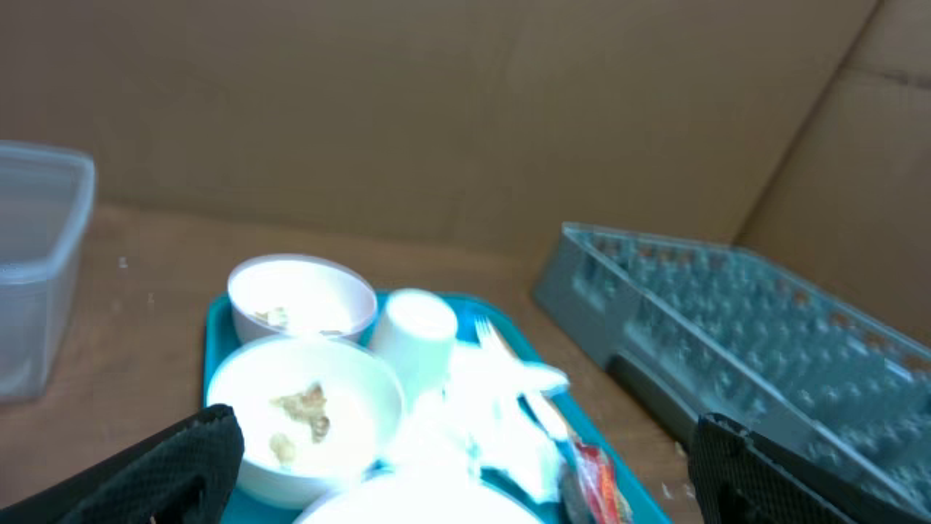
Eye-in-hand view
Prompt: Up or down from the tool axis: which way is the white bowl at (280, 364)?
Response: Down

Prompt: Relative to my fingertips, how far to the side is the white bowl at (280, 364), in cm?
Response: 12.9 cm left

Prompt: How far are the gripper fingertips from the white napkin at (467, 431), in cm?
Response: Approximately 27.7 cm

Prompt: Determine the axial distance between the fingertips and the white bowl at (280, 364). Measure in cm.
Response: Approximately 19.2 cm

